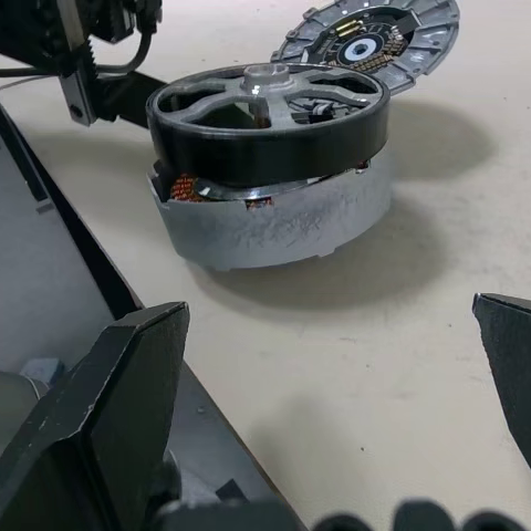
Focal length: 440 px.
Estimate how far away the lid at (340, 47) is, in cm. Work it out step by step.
Actual size ≈ 8.1 cm
Edges: (281, 47), (451, 47)
Apparent size = 451 − 281 = 170 px
Depth = focal length × actual size ÷ apparent size = 440 × 8.1 ÷ 170 = 21.0 cm
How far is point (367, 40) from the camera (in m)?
0.204
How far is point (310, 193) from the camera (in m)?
0.133
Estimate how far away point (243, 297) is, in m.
0.161
